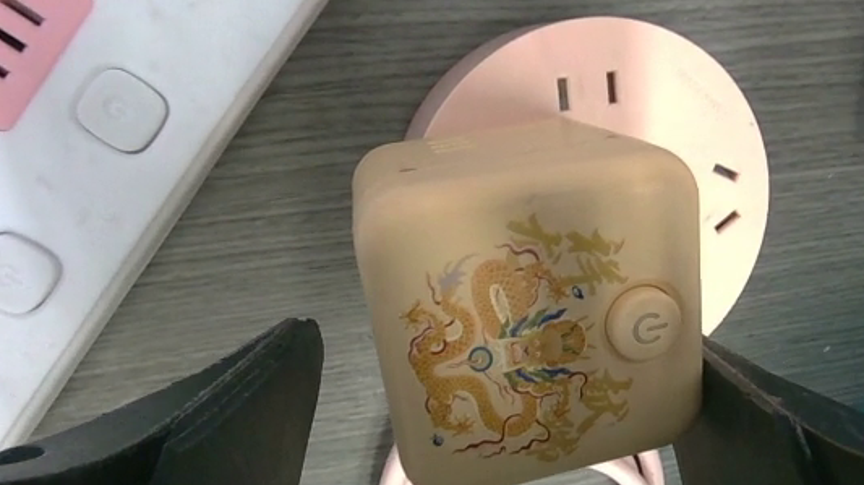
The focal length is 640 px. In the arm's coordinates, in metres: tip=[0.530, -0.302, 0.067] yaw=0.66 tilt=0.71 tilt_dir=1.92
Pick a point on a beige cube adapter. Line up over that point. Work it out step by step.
Beige cube adapter: at (529, 253)
Where the gripper would land: (489, 334)
Error right in the picture ≈ -0.006 m, after correcting for the viewing angle (in raw pixels, the point is right of the landing spot)
Error up in the picture ≈ 0.028 m
Picture right, in the arm's axes = (cos(yaw), sin(yaw)) = (cos(0.66), sin(0.66)) = (0.790, 0.613)
Picture up, in the arm's axes = (-sin(yaw), cos(yaw)) = (-0.613, 0.790)
Move = error right × picture right + error up × picture up = -0.006 × (0.790, 0.613) + 0.028 × (-0.613, 0.790) = (-0.022, 0.018) m
Goal = tip + move = (0.530, -0.302) + (-0.022, 0.018) = (0.508, -0.284) m
Distance to move = √((-0.022)² + 0.018²) = 0.028 m
Lined up before moving (within 0.02 m)? 0.028 ≥ 0.02, so no
